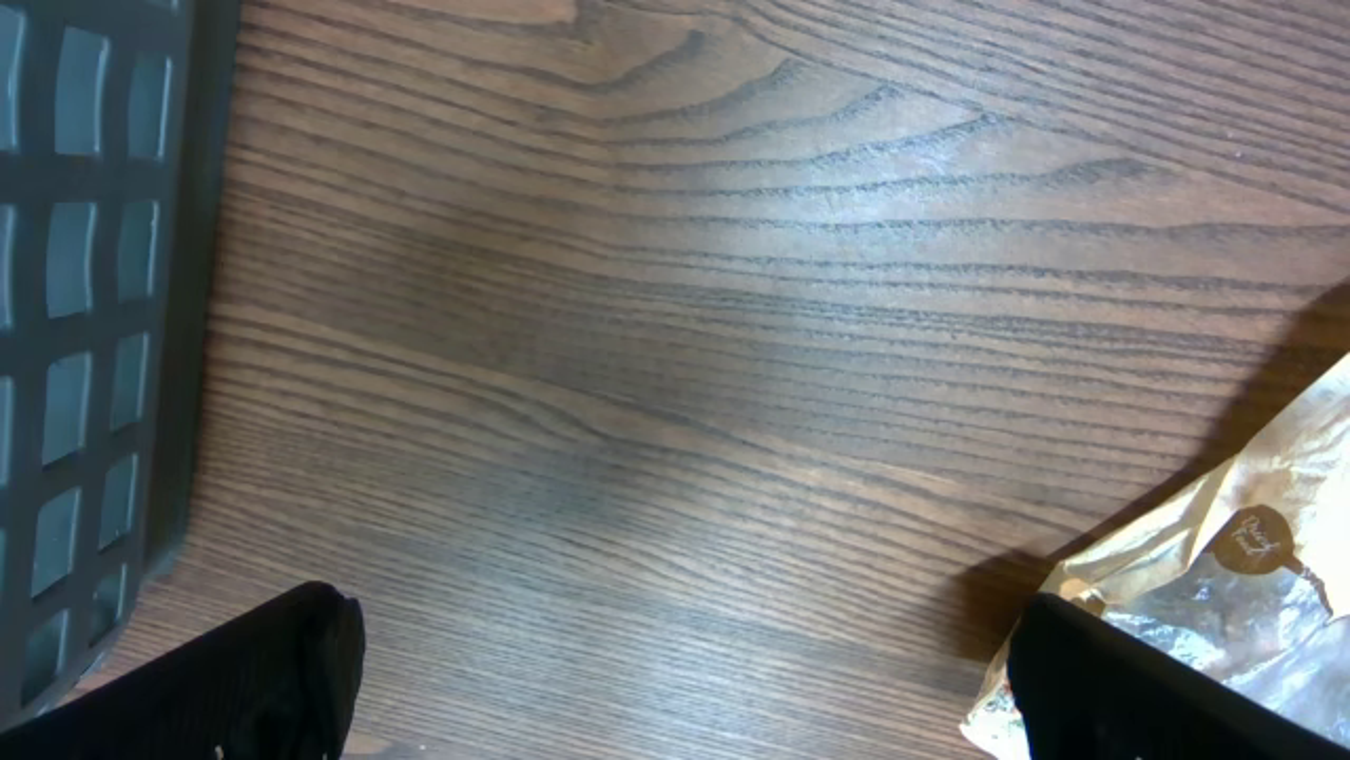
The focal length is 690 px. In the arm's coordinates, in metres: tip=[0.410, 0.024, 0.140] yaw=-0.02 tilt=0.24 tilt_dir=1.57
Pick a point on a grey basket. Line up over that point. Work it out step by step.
Grey basket: at (85, 317)
Where the gripper would land: (677, 389)
Gap right in the image ~ -0.142 m
Gap up in the image ~ 0.032 m
Image right, in the arm's axes = (cos(yaw), sin(yaw)) = (cos(-0.02), sin(-0.02)) = (1.000, -0.020)
Image up, in the arm's axes = (-sin(yaw), cos(yaw)) = (0.020, 1.000)
Move = gap right * image right + gap up * image up = -0.142 * (1.000, -0.020) + 0.032 * (0.020, 1.000) = (-0.141, 0.035) m
Target = tip + move = (0.410, 0.024) + (-0.141, 0.035) = (0.269, 0.059) m
Distance to move = sqrt((-0.141)**2 + 0.035**2) = 0.145 m
Lined up to begin with (within 0.02 m)? 0.145 >= 0.02, so no
